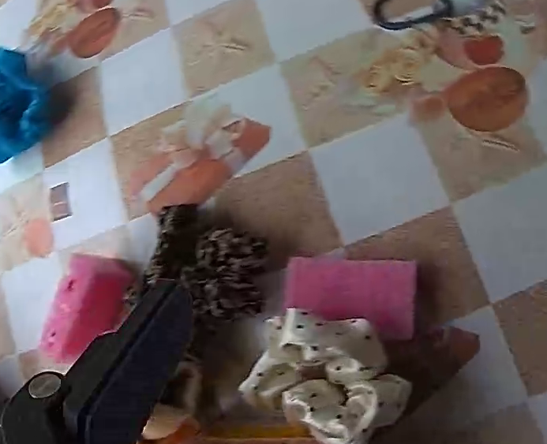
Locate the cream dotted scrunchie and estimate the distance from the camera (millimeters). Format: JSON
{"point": [327, 378], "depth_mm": 228}
